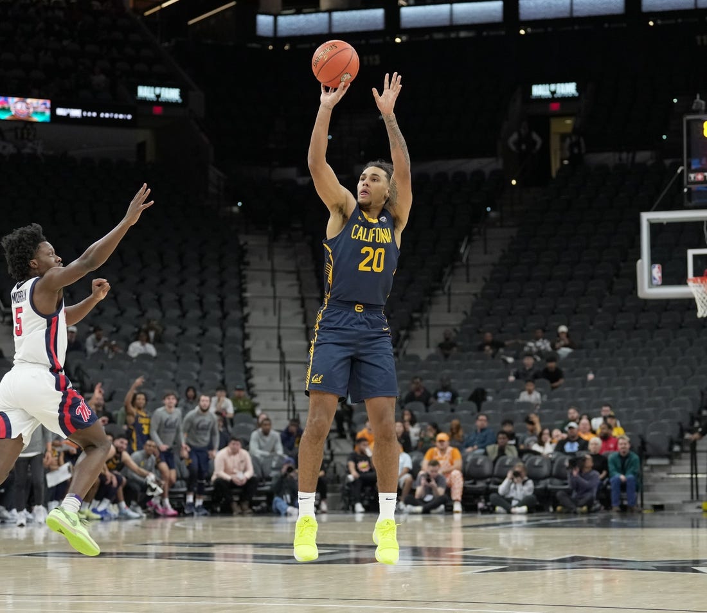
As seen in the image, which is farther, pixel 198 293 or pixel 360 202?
pixel 198 293

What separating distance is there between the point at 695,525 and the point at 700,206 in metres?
4.86

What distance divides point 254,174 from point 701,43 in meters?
11.7

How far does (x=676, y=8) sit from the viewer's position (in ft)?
97.2

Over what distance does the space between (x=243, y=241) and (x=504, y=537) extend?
17081mm

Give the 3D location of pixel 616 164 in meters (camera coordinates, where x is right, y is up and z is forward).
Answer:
(6.08, 3.29, 27.06)

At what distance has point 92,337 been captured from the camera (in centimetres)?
1992

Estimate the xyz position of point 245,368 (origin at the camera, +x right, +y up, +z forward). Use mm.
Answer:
(-1986, -1137, 21469)

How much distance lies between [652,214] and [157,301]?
10.0 meters

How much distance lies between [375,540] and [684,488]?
1161cm

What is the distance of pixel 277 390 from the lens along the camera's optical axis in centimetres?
2242

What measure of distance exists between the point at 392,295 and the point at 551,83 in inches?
349

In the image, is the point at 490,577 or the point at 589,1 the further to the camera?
the point at 589,1

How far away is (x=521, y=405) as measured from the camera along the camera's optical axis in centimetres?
1892

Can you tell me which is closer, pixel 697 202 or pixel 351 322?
pixel 351 322

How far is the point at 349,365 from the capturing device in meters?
6.91

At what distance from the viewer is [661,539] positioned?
1070cm

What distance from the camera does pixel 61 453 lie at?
51.4 ft

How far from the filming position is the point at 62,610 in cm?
590

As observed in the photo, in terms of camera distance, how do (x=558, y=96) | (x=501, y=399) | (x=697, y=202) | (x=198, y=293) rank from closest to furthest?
(x=697, y=202), (x=501, y=399), (x=198, y=293), (x=558, y=96)

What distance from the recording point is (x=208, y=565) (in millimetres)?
8359

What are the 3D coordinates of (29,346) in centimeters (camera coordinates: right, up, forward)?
(-199, -25, 718)

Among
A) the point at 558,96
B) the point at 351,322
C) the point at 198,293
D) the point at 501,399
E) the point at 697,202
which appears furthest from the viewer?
the point at 558,96
